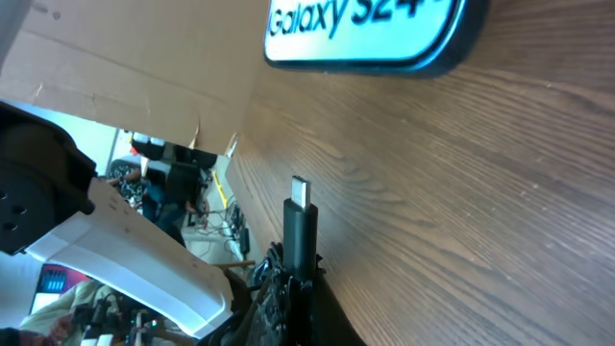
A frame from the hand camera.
Which of these two is further from the camera: point (x=384, y=294), point (x=607, y=233)?
point (x=384, y=294)
I'd like the distance from the camera to point (x=43, y=209). [metres] A rough figure will do. Just the number.
0.21
Depth of point (x=165, y=182) from the viewer? [metres] A rough figure will do. Just the number.
3.39
Estimate depth: point (x=172, y=223). [metres] A rough figure will do. Just the number.
3.42
